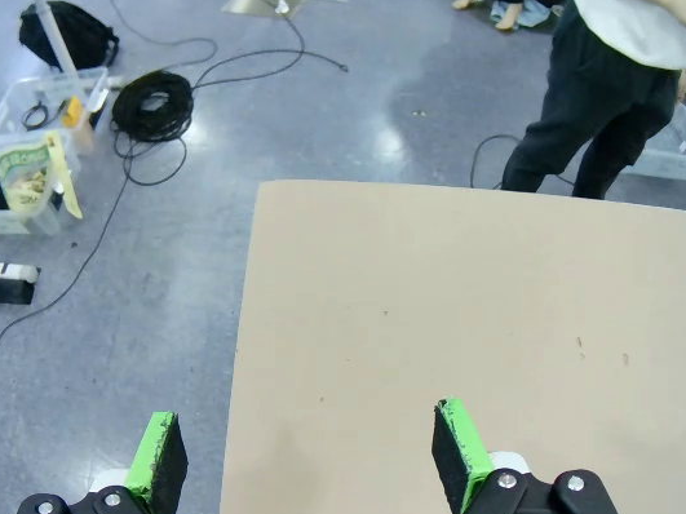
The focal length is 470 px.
When you look at this picture and think about how far things are from the camera, which would you say is nearer, the spot at <124, 399> or the spot at <375, 328>?
The spot at <375, 328>.
In terms of distance to the camera, which is greater: the spot at <18, 284> or the spot at <583, 103>?
The spot at <18, 284>.
From where this photo was taken, how far away is the spot at <234, 265>, in m?
1.44 m.
